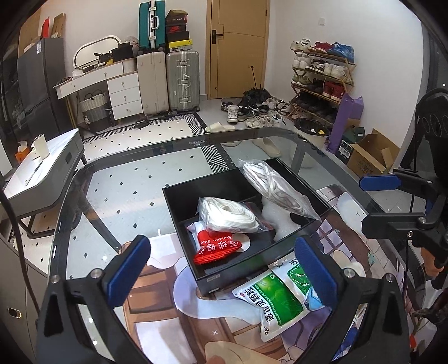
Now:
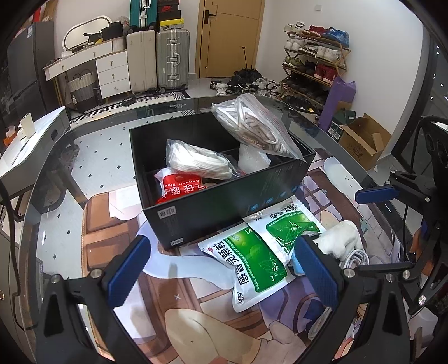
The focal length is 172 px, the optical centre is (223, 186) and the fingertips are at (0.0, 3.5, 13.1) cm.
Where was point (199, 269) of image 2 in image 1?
[233, 309]
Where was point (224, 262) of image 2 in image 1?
[254, 304]
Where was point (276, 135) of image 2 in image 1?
[300, 202]
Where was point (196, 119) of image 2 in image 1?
[224, 175]
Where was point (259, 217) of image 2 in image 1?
[281, 264]
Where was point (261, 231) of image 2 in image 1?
[283, 277]
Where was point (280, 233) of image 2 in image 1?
[299, 278]
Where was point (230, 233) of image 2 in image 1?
[257, 279]
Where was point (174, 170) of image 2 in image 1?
[209, 228]
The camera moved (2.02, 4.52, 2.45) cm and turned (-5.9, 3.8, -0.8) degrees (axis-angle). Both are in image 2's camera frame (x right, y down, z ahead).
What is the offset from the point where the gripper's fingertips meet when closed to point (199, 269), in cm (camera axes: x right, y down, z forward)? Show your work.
In image 1: (233, 309)
Lens distortion: too large to triangulate
Depth ≈ 14.7 cm
Right of the camera ≈ -2.2 cm
Down from the camera ≈ 7.8 cm
Offset = (right, down, depth) − fingertips = (-2.2, 7.8, 14.7) − (0.0, 3.5, 13.1) = (-2.2, 4.3, 1.6) cm
If I closed now, would that point be between the fingertips? no
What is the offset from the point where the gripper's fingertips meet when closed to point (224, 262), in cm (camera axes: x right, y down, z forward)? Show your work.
In image 1: (254, 304)
Lens distortion: too large to triangulate
Depth ≈ 14.3 cm
Right of the camera ≈ 0.2 cm
Down from the camera ≈ 6.8 cm
Offset = (right, down, depth) − fingertips = (0.2, 6.8, 14.3) − (0.0, 3.5, 13.1) = (0.2, 3.3, 1.2) cm
If I closed now, would that point be between the fingertips? no
